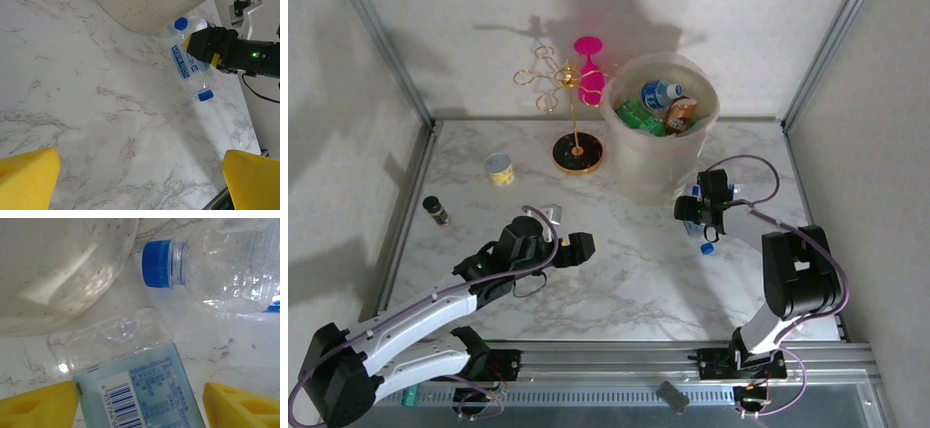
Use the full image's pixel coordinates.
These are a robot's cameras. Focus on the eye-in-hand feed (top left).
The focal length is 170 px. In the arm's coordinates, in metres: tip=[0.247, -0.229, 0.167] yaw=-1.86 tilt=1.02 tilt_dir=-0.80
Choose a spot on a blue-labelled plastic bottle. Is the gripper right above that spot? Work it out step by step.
Blue-labelled plastic bottle: pixel (184, 66)
Going straight down, the gripper lands at: (63, 158)
Offset right in the image ≈ 0.224 m
Offset up in the image ≈ 0.202 m
Image right, in the arm's axes = (cos(yaw), sin(yaw)) = (cos(-1.86), sin(-1.86)) = (-0.285, -0.958)
Image up, in the arm's axes = (-sin(yaw), cos(yaw)) = (0.958, -0.285)
Move = offset right * image right + offset up * image up = 0.224 * (-0.285, -0.958) + 0.202 * (0.958, -0.285) = (0.130, -0.272) m
Goal = tip + move = (0.247, -0.229) + (0.130, -0.272) = (0.377, -0.501) m
Length of the move = sqrt(0.130^2 + (-0.272)^2) = 0.301 m
Lined up (within 0.02 m)? 0.301 >= 0.02, so no
